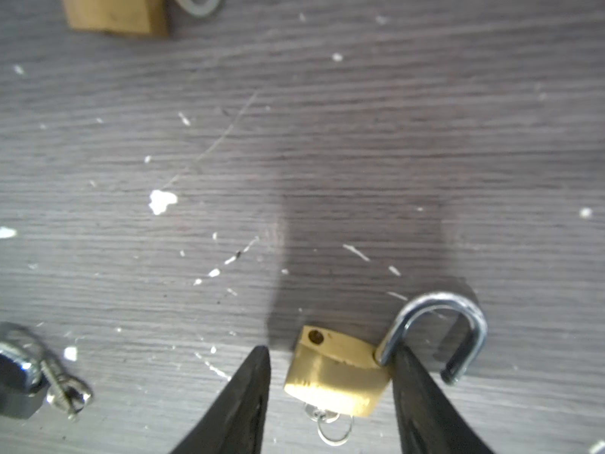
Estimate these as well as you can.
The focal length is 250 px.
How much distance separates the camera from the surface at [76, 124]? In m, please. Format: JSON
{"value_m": 0.083}
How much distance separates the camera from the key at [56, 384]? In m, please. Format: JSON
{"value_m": 0.143}
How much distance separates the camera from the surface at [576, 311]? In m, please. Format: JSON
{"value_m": 0.071}
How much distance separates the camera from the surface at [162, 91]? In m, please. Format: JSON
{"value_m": 0.072}
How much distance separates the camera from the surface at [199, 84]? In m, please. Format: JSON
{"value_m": 0.069}
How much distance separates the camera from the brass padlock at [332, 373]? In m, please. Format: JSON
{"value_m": 0.087}
